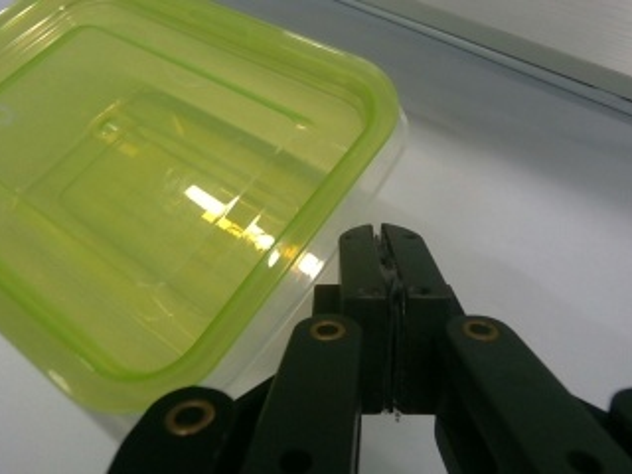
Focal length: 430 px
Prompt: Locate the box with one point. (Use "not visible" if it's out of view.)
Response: (x=139, y=168)

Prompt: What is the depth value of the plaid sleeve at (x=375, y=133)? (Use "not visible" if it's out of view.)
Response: not visible

